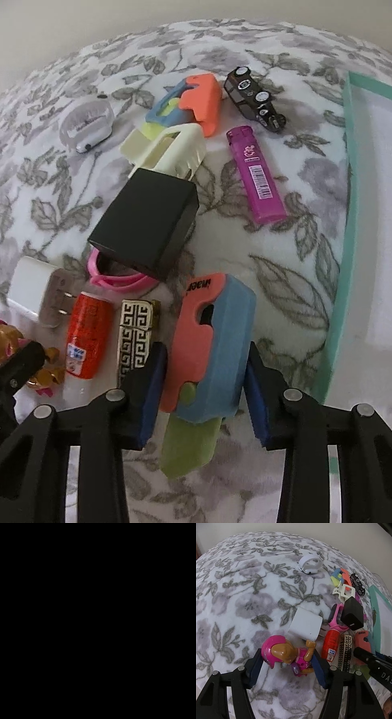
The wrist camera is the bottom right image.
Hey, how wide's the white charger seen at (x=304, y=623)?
4.2 centimeters
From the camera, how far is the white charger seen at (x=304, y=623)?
12.9 centimeters
